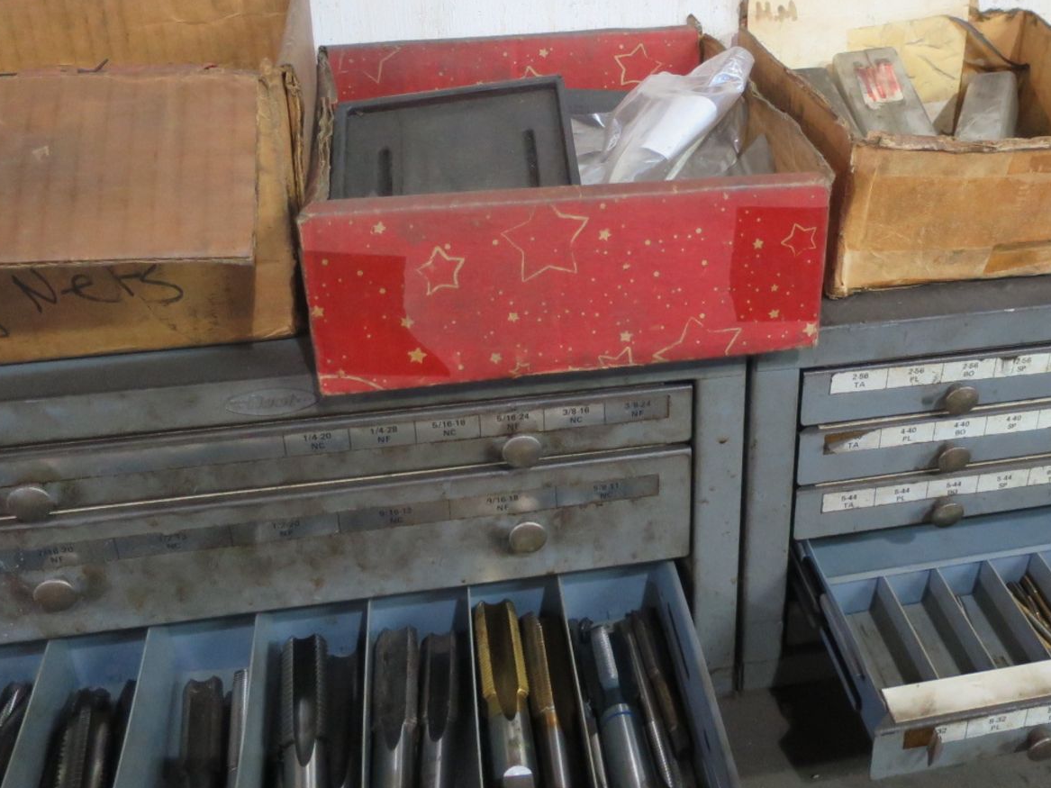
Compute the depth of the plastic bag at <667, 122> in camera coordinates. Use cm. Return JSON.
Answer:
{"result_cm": 82.2}
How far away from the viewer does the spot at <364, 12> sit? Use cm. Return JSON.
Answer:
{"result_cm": 90.8}
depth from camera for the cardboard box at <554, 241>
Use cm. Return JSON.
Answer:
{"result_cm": 69.2}
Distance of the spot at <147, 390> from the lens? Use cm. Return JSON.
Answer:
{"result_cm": 70.6}
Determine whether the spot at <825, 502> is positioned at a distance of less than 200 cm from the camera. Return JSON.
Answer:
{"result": true}
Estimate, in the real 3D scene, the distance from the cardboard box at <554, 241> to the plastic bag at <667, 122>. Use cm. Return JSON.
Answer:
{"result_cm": 15.4}
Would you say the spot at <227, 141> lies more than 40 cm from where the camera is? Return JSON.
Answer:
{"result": true}
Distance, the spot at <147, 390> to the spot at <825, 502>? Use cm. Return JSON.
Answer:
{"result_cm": 35.6}
